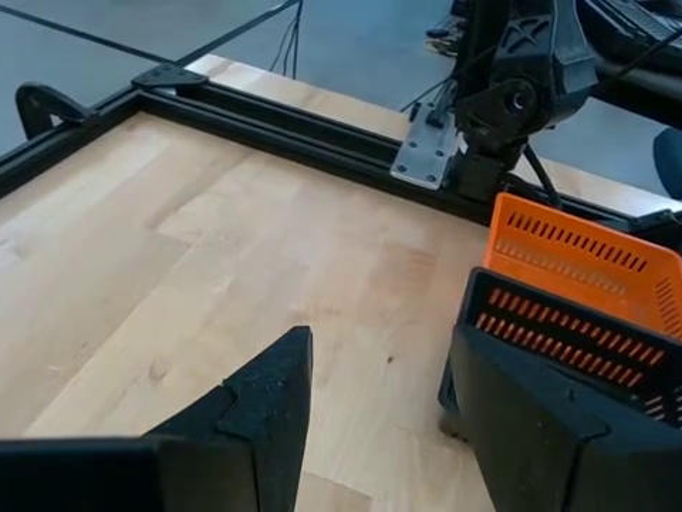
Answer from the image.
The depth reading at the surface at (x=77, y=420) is 25 centimeters.
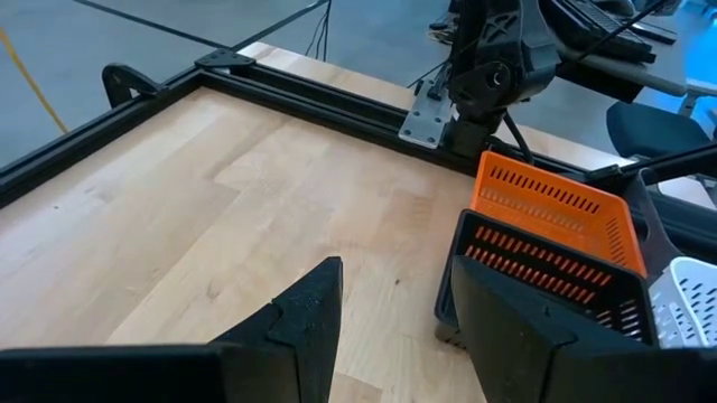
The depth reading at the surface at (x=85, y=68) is 200 centimeters.
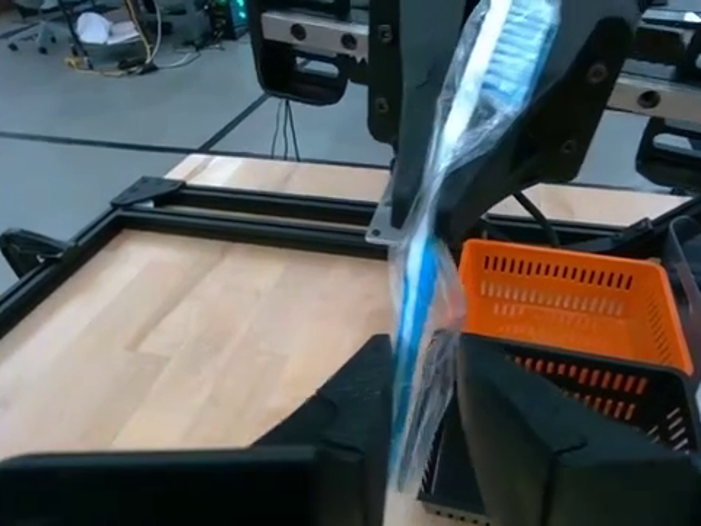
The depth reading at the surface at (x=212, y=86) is 350 centimeters.
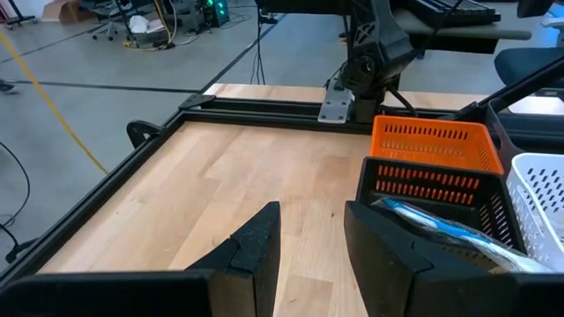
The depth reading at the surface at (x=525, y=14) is 29 centimeters.
